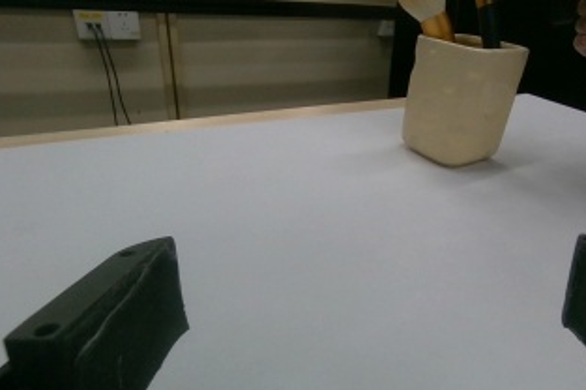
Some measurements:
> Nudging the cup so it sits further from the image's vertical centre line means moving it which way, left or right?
right
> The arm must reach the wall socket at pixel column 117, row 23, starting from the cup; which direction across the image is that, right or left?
left
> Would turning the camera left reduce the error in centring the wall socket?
yes
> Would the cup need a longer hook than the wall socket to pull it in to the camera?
no
